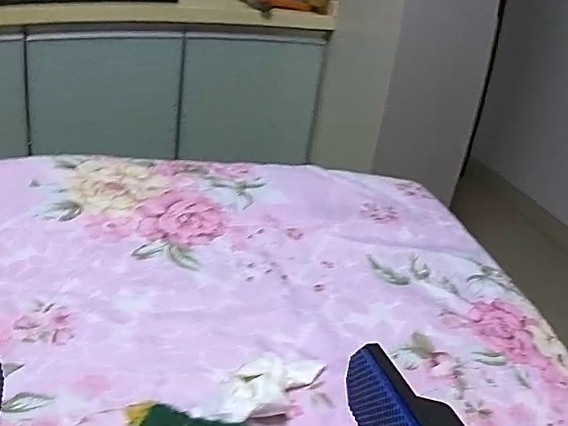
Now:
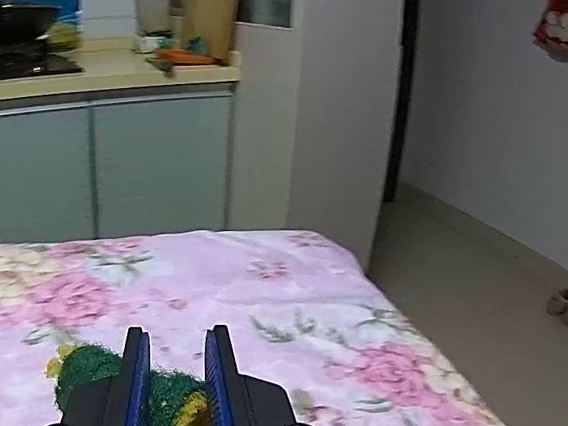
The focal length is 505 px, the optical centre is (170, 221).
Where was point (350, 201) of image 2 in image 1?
[432, 164]
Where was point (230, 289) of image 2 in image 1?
[344, 225]
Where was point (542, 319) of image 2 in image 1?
out of view
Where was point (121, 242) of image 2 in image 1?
[231, 167]
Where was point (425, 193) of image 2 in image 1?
[493, 172]
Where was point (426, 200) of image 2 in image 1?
[493, 179]
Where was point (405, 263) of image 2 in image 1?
hidden
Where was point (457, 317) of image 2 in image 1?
hidden
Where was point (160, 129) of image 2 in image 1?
[251, 69]
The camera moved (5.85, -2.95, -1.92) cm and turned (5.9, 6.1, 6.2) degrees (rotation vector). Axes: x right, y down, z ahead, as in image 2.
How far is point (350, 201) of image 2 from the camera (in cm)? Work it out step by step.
In image 1: (432, 164)
Lens distortion: too large to triangulate
Depth: about 122.4 cm
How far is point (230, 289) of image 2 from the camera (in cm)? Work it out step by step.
In image 1: (344, 225)
Lens distortion: too large to triangulate
Depth: about 48.5 cm
